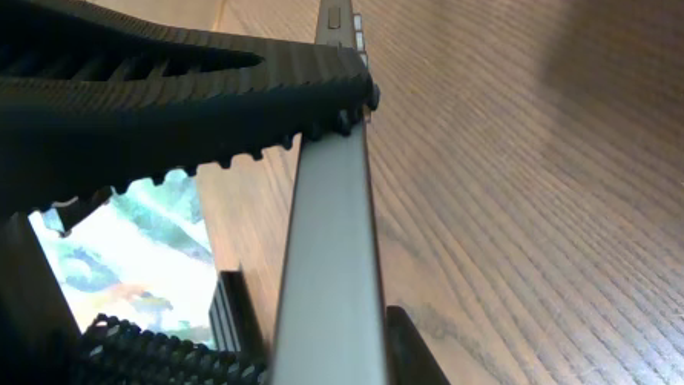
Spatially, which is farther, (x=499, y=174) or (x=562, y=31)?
(x=499, y=174)

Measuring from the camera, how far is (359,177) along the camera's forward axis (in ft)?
0.224

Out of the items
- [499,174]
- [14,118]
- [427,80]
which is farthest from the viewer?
[427,80]

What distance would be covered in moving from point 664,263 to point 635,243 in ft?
0.035

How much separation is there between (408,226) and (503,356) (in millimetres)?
86

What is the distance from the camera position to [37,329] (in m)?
0.115

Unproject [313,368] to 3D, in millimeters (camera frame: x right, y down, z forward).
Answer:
(-3, 19, 54)

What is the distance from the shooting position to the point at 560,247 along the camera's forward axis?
0.607 ft

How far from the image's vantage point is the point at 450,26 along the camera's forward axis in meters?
0.252

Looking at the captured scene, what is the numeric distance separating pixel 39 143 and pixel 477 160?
202mm

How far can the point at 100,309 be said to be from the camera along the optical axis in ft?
3.217

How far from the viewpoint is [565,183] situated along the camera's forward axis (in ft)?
0.609

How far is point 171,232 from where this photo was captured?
0.929m

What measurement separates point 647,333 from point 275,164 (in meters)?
0.348

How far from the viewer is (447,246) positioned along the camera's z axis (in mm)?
241

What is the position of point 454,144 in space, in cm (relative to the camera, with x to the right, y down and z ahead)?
(5.4, -2.3, 24.1)

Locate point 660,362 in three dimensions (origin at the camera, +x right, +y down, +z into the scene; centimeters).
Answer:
(9.5, 5.1, 15.2)

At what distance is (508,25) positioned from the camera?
216 mm

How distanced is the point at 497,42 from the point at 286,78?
18.7 centimetres

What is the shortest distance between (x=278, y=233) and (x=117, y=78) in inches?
14.71

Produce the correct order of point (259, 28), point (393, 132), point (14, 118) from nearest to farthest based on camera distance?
point (14, 118) → point (393, 132) → point (259, 28)

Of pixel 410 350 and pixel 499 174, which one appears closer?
pixel 410 350
